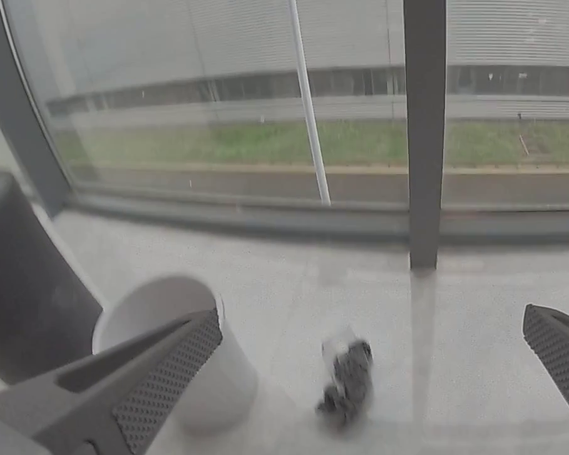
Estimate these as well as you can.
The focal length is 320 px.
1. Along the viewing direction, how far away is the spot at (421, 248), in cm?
Looking through the camera, the spot at (421, 248) is about 66.9 centimeters away.
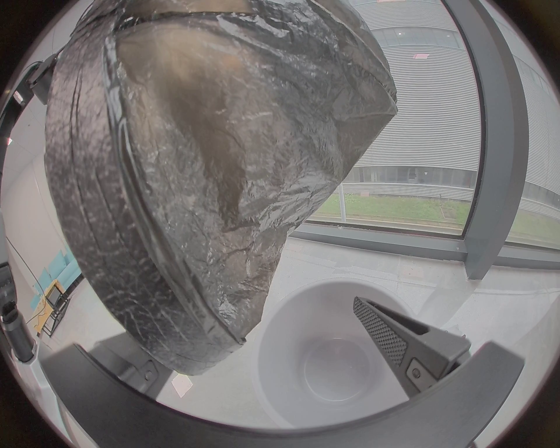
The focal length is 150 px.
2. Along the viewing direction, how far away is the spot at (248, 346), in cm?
Looking through the camera, the spot at (248, 346) is about 37.0 centimeters away.
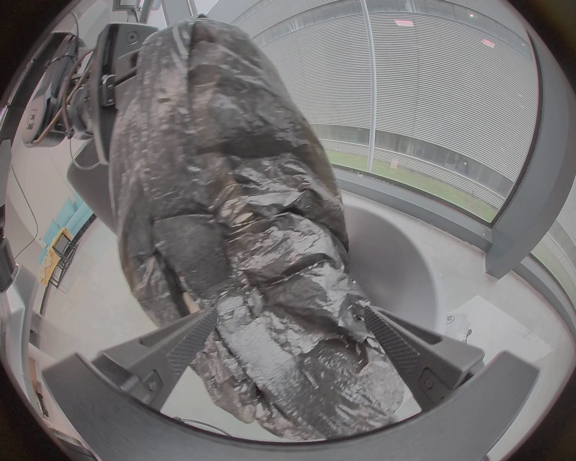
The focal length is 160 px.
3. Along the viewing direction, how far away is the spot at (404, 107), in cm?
Looking through the camera, the spot at (404, 107) is about 28.9 centimeters away.
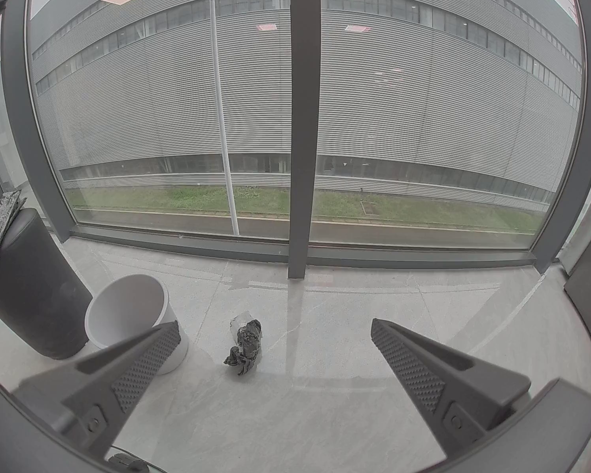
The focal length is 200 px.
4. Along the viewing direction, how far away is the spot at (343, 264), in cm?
Looking through the camera, the spot at (343, 264) is about 80.5 centimeters away.
